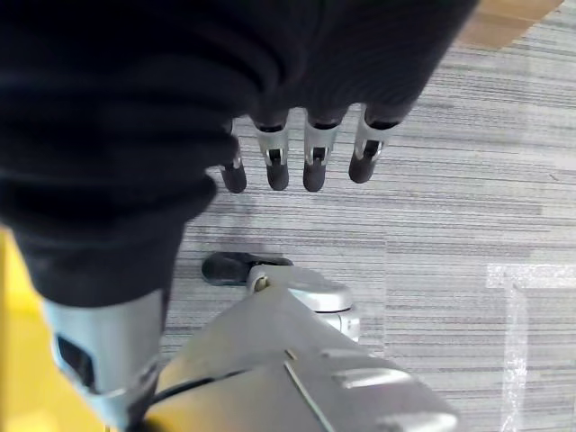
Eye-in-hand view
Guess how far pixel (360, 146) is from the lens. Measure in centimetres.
16.2 cm.
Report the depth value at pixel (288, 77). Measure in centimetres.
7.0 cm.
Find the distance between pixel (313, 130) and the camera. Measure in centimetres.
14.7 cm.
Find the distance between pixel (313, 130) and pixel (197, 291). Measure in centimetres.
47.9 cm.
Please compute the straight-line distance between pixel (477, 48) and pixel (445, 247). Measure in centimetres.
45.9 cm.
